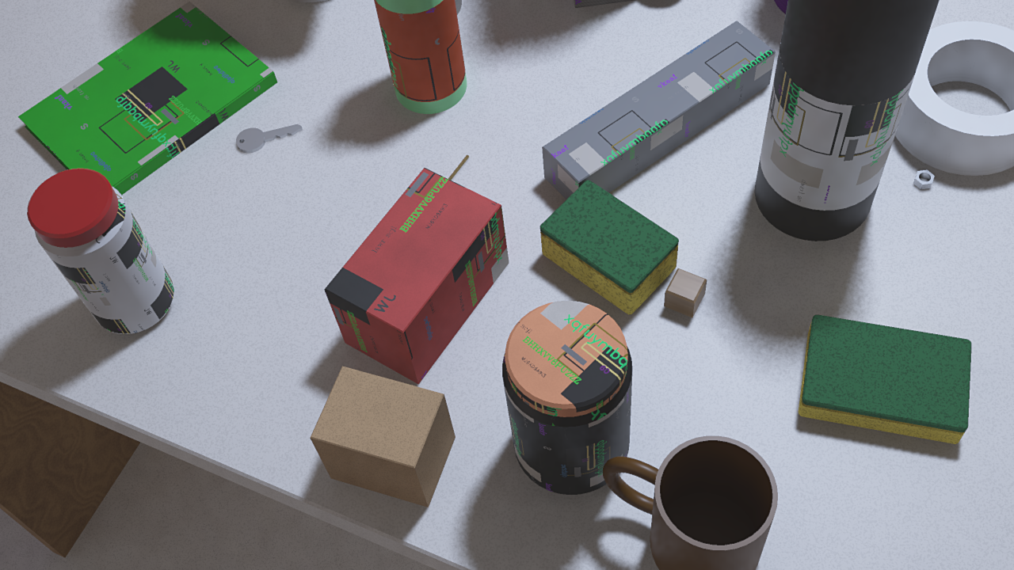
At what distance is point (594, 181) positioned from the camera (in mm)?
886

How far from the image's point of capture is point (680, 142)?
93.0cm

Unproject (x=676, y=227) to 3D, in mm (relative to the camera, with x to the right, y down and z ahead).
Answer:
(128, -44, 892)

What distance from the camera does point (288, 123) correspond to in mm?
974

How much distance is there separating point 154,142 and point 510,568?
45.9 centimetres

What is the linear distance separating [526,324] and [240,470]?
247mm

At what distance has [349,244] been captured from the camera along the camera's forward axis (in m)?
0.906

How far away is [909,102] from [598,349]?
360 mm

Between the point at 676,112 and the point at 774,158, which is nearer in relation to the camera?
the point at 774,158

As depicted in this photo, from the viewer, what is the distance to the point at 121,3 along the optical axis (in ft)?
3.487

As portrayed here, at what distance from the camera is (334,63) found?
39.59 inches

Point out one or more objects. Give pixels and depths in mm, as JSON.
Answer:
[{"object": "key", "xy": [260, 137], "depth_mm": 964}, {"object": "jar", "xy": [568, 395], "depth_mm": 677}]

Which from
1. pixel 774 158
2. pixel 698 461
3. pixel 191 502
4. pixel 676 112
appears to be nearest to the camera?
pixel 698 461

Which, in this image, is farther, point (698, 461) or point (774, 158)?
point (774, 158)

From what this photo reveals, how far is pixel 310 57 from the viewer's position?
3.318ft

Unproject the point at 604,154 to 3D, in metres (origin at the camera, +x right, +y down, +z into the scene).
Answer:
(0.073, -0.098, 0.883)

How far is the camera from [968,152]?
876 millimetres

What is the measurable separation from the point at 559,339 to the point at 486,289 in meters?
0.179
